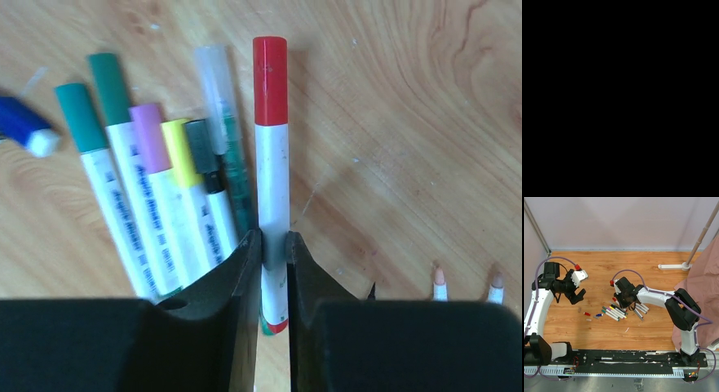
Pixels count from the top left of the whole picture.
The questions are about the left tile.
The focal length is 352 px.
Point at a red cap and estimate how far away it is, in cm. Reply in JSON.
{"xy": [271, 80], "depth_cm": 12.3}
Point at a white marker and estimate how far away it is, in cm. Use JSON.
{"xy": [271, 181], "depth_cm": 13.3}
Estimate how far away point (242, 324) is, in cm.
8.3
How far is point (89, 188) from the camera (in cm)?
17.9
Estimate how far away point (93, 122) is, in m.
0.161
